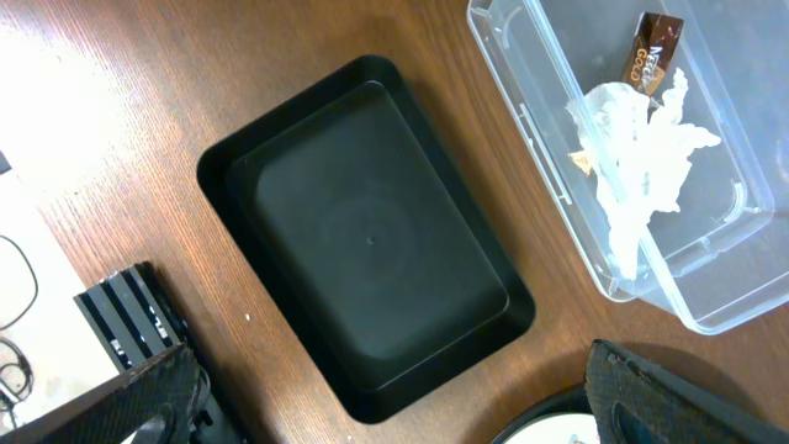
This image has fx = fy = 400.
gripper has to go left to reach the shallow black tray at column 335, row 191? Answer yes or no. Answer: Yes.
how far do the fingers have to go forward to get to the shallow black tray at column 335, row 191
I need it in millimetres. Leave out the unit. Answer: 269
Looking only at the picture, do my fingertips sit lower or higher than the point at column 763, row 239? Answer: Lower.
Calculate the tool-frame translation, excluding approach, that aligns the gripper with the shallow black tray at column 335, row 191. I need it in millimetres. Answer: left: 55 / down: 63
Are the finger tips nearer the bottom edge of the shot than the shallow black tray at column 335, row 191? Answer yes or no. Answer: Yes.
